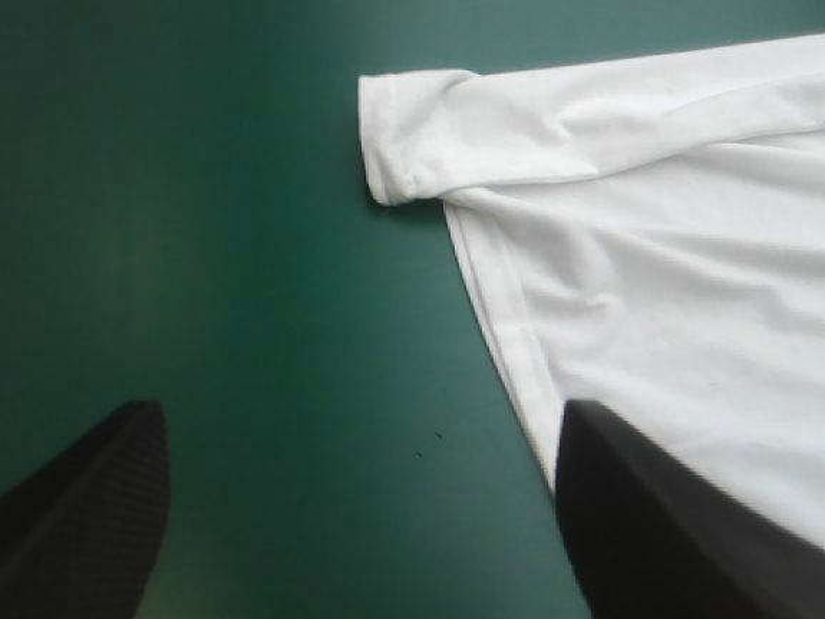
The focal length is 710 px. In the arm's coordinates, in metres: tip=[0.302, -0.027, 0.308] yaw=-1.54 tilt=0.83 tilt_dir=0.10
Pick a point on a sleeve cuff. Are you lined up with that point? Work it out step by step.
Sleeve cuff: pixel (409, 134)
Spot straight below the gripper: (412, 560)
Gap right in the picture ≈ 0.013 m
Gap up in the picture ≈ 0.235 m
Picture right, in the arm's axes = (cos(yaw), sin(yaw)) = (cos(-1.54), sin(-1.54)) = (0.031, -1.000)
Picture up, in the arm's axes = (-sin(yaw), cos(yaw)) = (1.000, 0.031)
Move = gap right · picture right + gap up · picture up = 0.013 · (0.031, -1.000) + 0.235 · (1.000, 0.031) = (0.235, -0.006) m
Goal = tip + move = (0.302, -0.027) + (0.235, -0.006) = (0.537, -0.033) m
Distance to move = √(0.235² + (-0.006)²) = 0.235 m
Lined up (within 0.02 m)? 0.235 ≥ 0.02, so no
